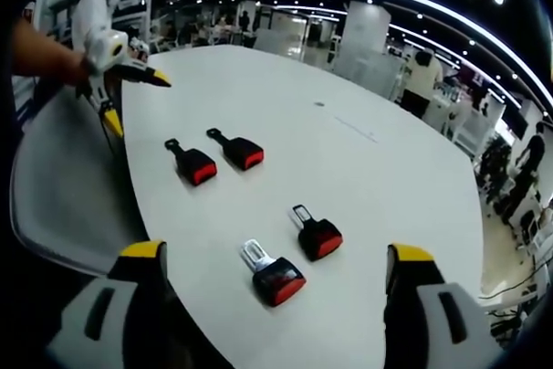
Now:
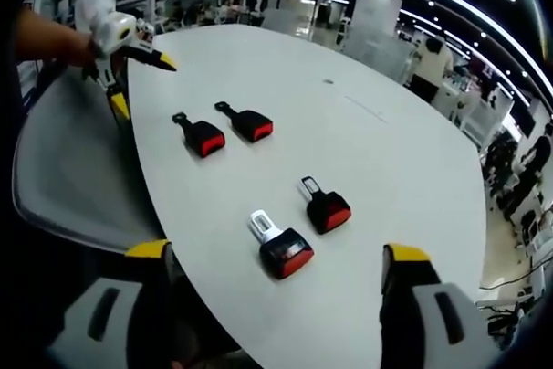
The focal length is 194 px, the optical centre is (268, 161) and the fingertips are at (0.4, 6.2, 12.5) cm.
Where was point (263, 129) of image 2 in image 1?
[254, 157]
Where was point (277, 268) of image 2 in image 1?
[270, 296]
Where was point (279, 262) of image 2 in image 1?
[272, 290]
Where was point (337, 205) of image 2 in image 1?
[328, 232]
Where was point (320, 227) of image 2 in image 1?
[312, 255]
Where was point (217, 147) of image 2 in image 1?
[209, 176]
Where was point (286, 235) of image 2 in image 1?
[278, 263]
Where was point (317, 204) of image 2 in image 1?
[308, 232]
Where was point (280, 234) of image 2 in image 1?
[272, 263]
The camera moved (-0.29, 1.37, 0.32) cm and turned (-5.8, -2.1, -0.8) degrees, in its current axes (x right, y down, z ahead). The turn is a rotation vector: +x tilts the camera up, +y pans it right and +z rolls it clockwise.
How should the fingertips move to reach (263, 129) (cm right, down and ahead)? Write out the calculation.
Same point in image 1: (254, 157)
Lens distortion: small
Without the rotation = (254, 157) rotated by (5.8, 2.1, 0.8) degrees = (261, 137)
Parallax in y = 137 - 129 = 8 px, too small to triangulate
Estimated depth: about 33.8 cm
Right of the camera: about -0.9 cm
Down from the camera: about -5.8 cm
Offset = (right, down, depth) - fingertips = (-0.9, -5.8, 33.8) - (0.4, 6.2, 12.5) = (-1.3, -12.0, 21.3) cm
Is that point where the fingertips would close? no
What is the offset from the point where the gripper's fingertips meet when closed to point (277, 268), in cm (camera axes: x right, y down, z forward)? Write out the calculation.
Same point in image 1: (270, 296)
Lens distortion: too large to triangulate
Estimated depth: about 18.4 cm
Right of the camera: about 1.0 cm
Down from the camera: about 11.4 cm
Offset = (right, down, depth) - fingertips = (1.0, 11.4, 18.4) - (0.4, 6.2, 12.5) = (0.6, 5.2, 5.9) cm
Is that point where the fingertips would close? no
